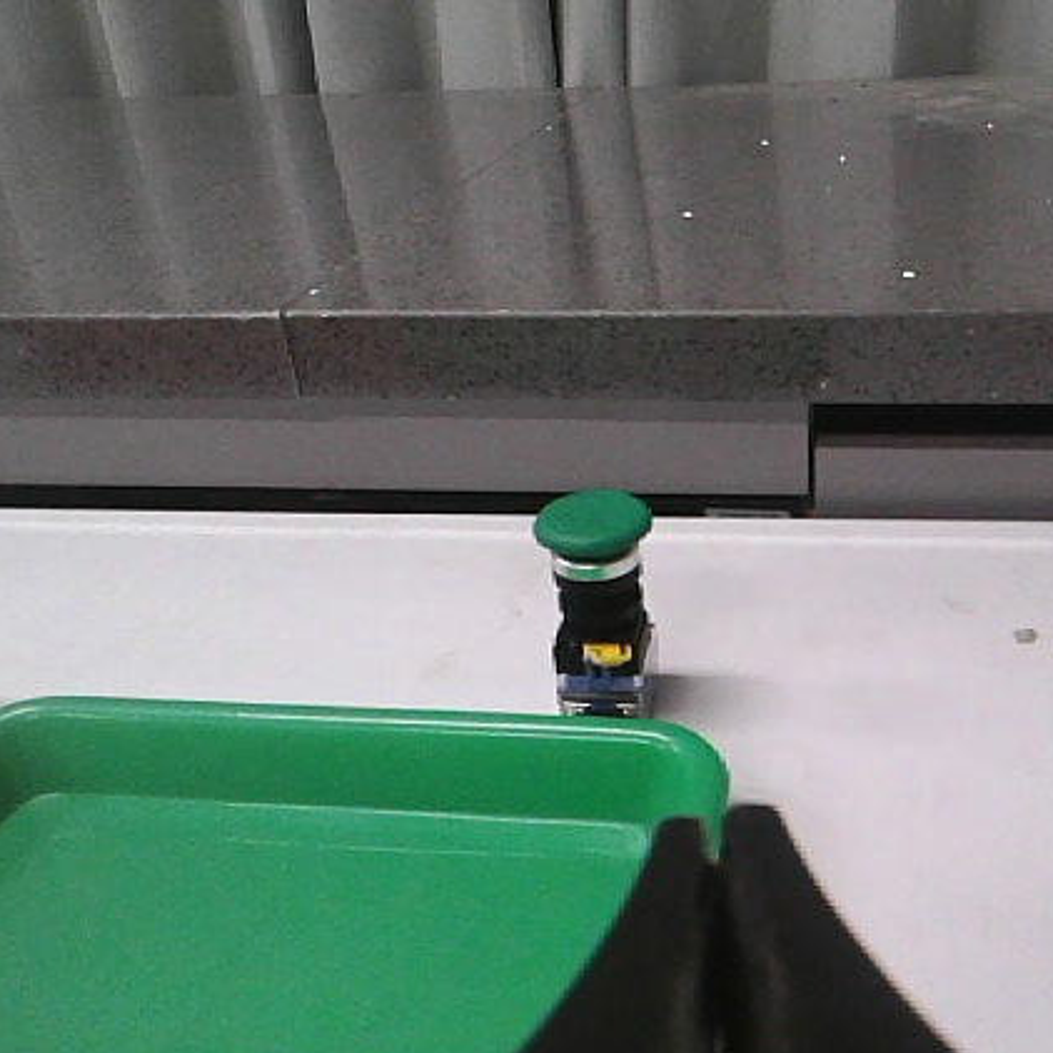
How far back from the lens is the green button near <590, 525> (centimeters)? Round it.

39

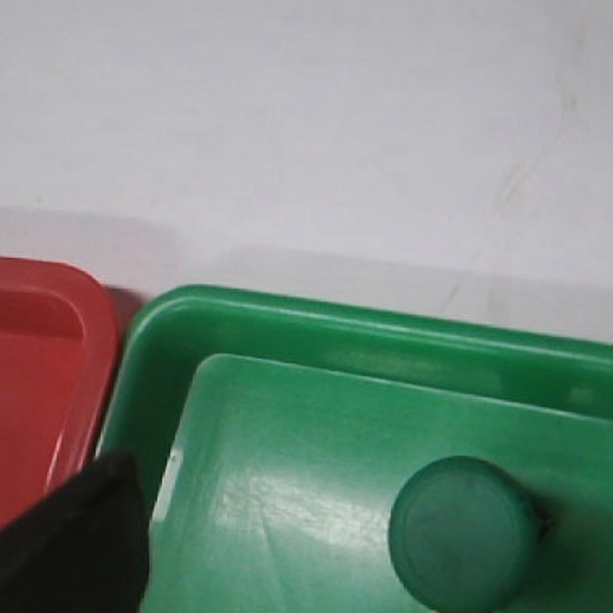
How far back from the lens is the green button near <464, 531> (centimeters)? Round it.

20

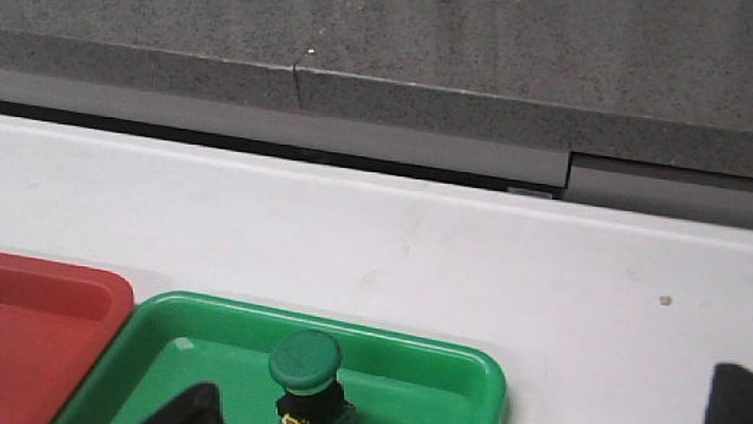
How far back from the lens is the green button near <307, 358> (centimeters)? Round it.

38

